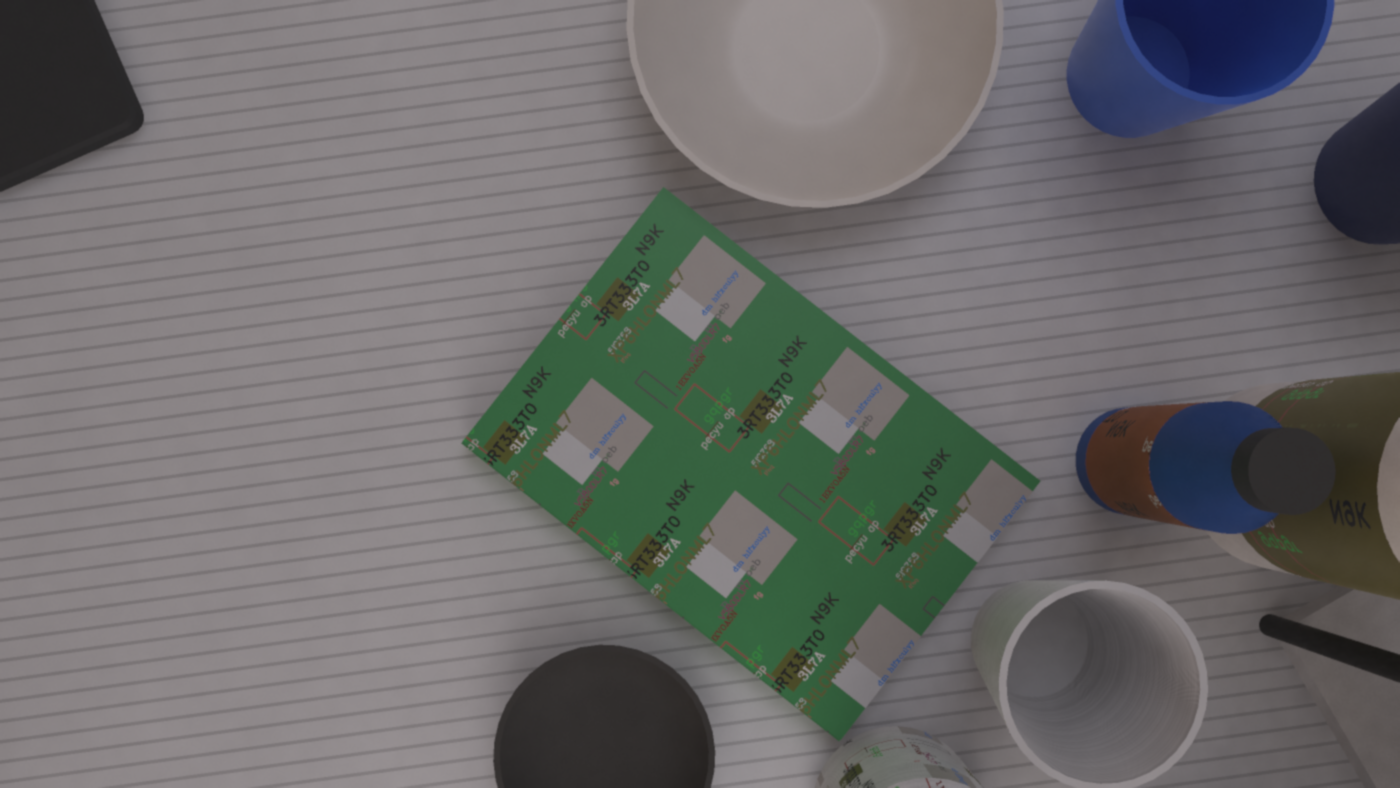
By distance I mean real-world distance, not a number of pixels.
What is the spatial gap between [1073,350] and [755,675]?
214 mm

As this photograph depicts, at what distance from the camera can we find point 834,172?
53.9 cm

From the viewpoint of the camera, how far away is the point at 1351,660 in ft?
1.545

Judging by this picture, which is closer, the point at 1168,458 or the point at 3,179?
the point at 1168,458

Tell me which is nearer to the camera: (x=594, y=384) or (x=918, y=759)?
(x=918, y=759)

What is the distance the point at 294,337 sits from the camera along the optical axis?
55.3cm

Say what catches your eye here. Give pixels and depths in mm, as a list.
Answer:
- book [751,463]: 534 mm
- cup [1092,678]: 530 mm

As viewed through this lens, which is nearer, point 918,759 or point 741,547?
point 918,759

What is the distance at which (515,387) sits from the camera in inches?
21.07

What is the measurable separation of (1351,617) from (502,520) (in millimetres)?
396

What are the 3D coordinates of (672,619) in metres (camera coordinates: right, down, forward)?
(-0.013, 0.106, 0.548)

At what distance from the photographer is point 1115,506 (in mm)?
524

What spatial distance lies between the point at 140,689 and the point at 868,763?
0.340 m

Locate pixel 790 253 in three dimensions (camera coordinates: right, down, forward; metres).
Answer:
(0.043, -0.067, 0.554)

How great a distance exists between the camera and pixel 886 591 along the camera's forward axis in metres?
0.532

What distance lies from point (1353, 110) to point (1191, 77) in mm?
81

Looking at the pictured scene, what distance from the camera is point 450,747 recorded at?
1.792 feet

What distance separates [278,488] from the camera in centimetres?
55.0
